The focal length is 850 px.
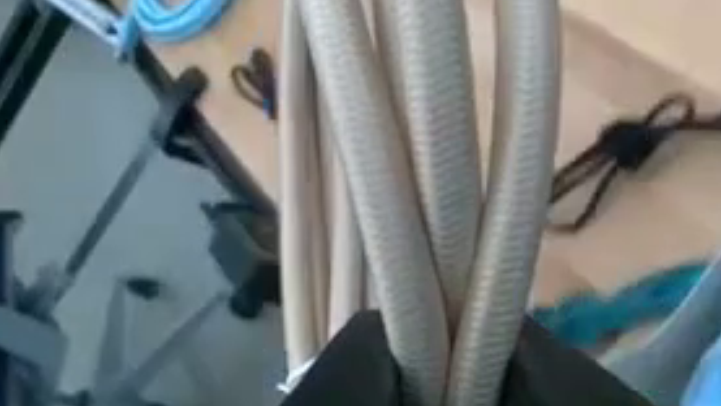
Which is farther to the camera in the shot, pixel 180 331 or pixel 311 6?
pixel 180 331

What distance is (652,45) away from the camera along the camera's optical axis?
0.38 meters

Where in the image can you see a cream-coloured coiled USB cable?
[399, 63]

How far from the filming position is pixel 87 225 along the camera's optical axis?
2290 millimetres

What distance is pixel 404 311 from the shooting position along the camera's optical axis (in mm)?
85

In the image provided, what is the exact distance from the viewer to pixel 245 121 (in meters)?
0.56

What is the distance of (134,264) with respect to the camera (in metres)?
2.06

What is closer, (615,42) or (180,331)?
(615,42)

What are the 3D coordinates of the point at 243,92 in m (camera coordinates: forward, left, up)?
(0.568, 0.079, 0.075)

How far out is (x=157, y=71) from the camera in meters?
0.67

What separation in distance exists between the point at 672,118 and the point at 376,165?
30.7cm

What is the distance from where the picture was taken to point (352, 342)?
0.09m

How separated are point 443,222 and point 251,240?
36.8cm

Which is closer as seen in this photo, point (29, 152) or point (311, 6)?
point (311, 6)

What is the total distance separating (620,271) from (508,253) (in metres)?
0.29

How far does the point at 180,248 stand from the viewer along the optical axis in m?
1.95

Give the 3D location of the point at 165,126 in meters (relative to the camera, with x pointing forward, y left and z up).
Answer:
(0.612, 0.143, 0.056)

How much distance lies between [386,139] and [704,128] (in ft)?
0.96
